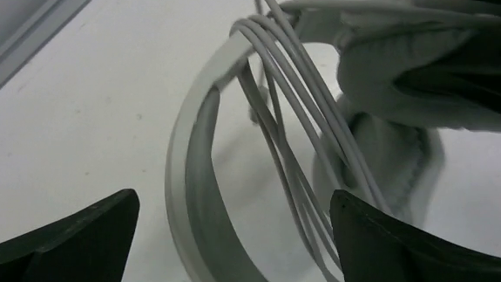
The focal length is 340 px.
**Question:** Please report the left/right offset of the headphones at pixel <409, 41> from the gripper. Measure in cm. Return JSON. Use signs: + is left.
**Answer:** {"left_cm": -7.6}

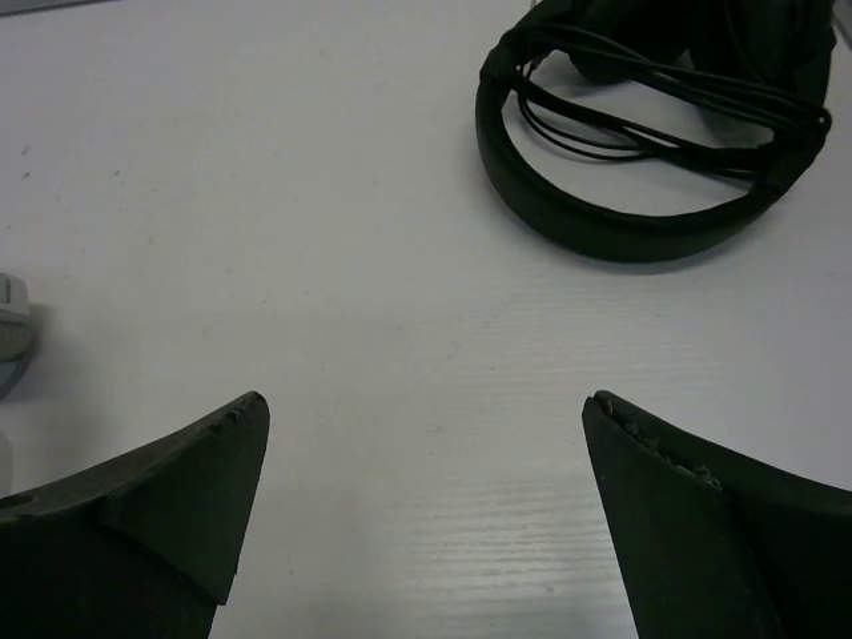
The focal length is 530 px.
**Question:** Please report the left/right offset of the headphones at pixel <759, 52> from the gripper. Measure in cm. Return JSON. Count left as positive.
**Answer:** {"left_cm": -15.9}

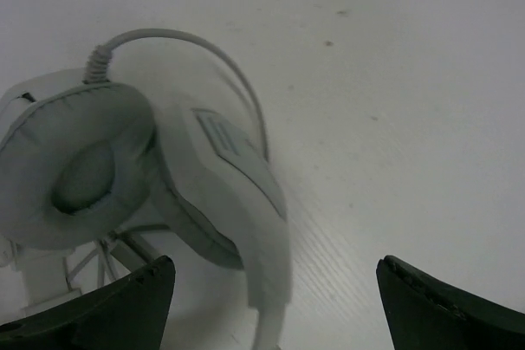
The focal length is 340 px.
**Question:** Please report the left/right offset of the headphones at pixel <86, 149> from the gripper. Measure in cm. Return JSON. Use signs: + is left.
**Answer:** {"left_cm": 9.7}

